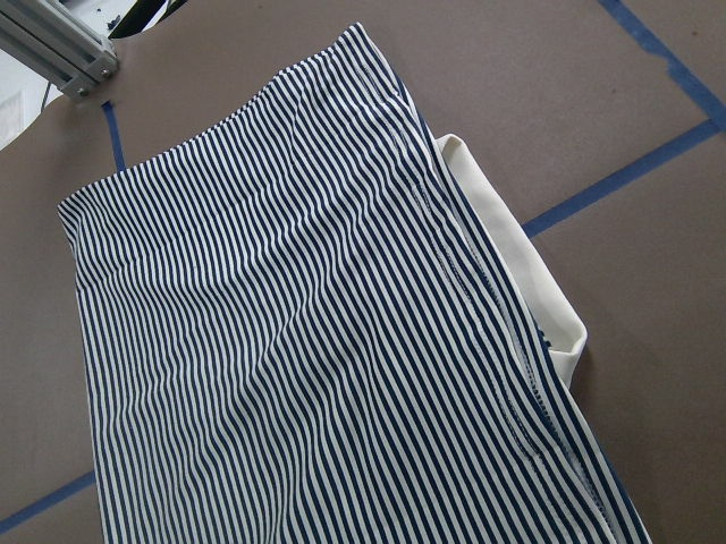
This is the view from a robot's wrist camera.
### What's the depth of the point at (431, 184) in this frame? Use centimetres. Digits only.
33.3

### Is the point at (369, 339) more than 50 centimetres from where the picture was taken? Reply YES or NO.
NO.

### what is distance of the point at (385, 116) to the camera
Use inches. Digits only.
14.7

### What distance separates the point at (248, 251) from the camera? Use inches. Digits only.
15.6

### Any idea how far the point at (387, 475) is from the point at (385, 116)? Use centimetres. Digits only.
23.9

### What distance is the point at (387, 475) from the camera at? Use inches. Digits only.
11.8

